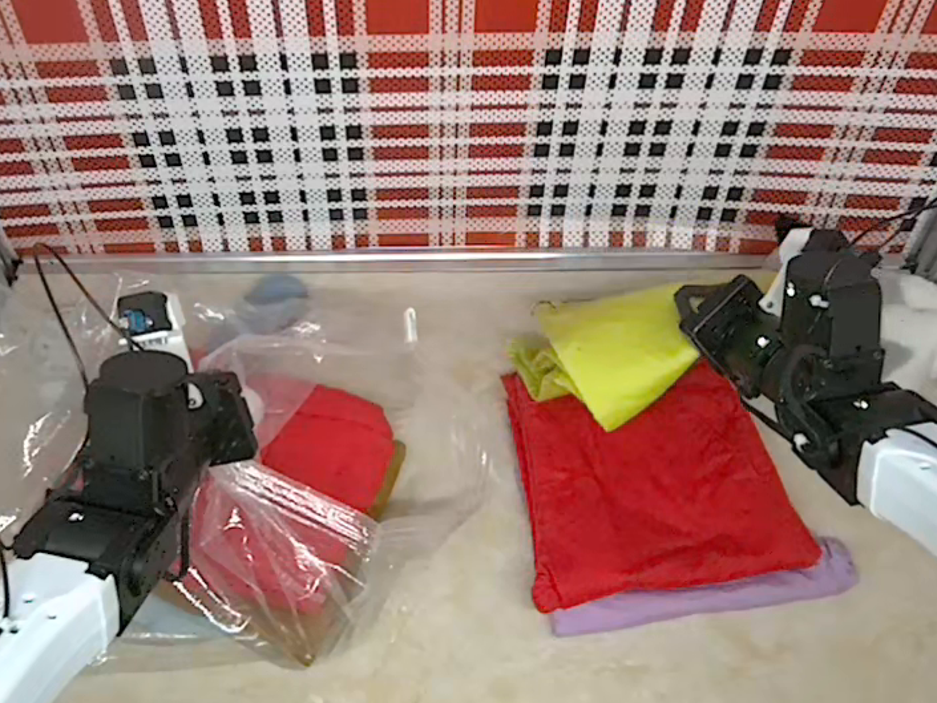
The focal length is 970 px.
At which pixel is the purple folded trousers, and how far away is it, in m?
(606, 615), 0.909 m
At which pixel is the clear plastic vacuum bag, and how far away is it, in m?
(371, 468), 0.972 m
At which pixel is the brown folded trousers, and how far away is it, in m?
(306, 641), 0.831 m
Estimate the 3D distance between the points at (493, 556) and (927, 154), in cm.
71.8
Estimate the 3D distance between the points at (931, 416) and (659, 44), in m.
0.57
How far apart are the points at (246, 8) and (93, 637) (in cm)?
69.2
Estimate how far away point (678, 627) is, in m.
0.92
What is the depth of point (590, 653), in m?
0.91
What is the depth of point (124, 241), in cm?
127.0
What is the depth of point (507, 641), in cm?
91.8
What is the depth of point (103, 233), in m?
1.26
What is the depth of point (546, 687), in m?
0.90
